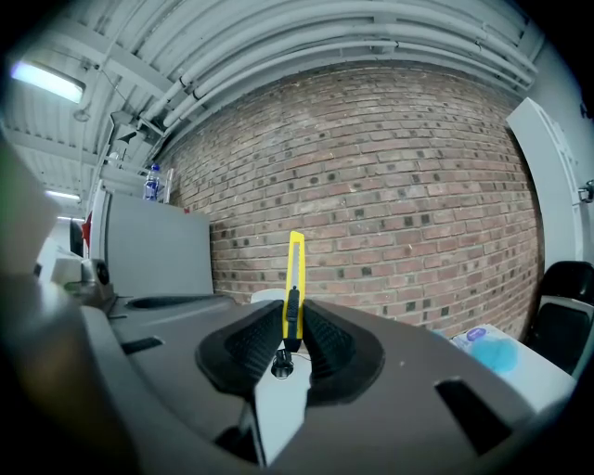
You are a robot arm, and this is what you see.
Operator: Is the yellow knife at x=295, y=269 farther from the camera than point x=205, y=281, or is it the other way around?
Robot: Point x=205, y=281 lies farther out.
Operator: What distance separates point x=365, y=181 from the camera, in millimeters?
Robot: 535 millimeters from the camera.
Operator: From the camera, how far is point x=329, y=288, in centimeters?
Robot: It's roughly 55.7 centimeters from the lens.
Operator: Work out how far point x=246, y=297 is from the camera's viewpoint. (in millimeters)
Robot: Roughly 684 millimeters.
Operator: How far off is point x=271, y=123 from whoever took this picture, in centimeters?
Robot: Maybe 70.6 centimeters.
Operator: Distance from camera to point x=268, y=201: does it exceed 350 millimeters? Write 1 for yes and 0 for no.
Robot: 1
